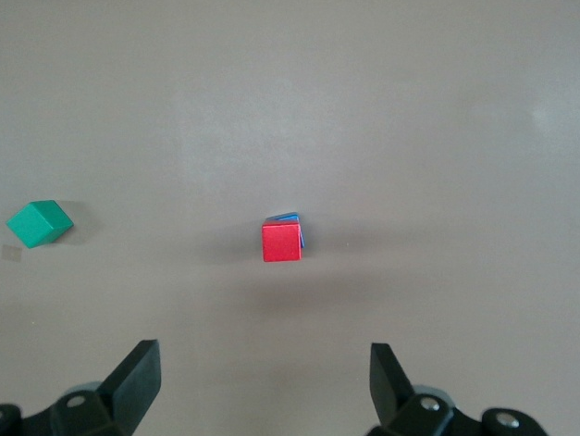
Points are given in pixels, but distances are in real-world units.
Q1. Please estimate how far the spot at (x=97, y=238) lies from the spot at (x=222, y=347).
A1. It's about 26.2 cm.

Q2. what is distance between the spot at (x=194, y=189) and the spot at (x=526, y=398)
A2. That's roughly 65.0 cm.

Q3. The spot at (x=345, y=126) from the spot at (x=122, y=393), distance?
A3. Best guess: 48.8 cm.

